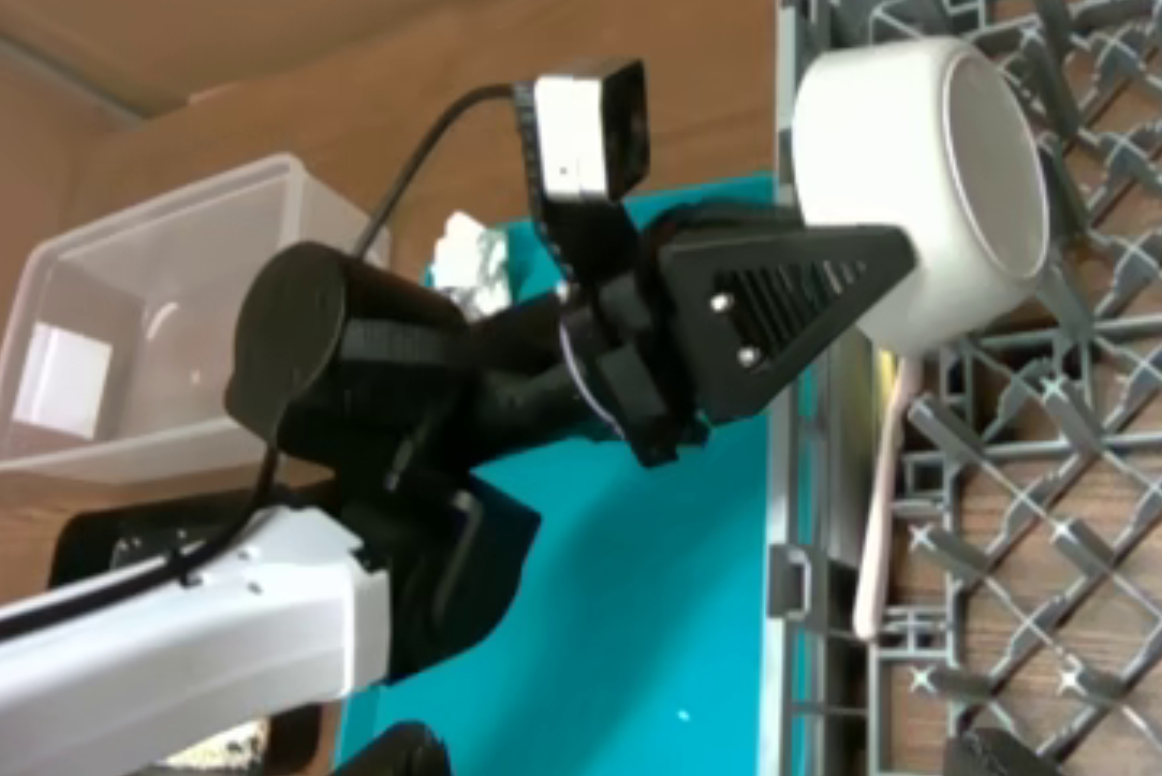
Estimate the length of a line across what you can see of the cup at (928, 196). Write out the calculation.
True size ≈ 10.3 cm
Opposite edges: (858, 49), (987, 320)
Apparent size = √((987 − 858)² + (320 − 49)²) = 300 px
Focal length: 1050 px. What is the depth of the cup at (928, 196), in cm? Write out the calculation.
Depth = focal length × true size / apparent size = 1050 × 10.3 / 300 = 36.0 cm
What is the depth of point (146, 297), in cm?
86.5
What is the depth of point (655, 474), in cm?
57.4
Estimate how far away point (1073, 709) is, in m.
0.429
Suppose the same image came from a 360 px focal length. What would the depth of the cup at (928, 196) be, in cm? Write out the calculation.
Depth = focal length × true size / apparent size = 360 × 10.3 / 300 = 12.4 cm
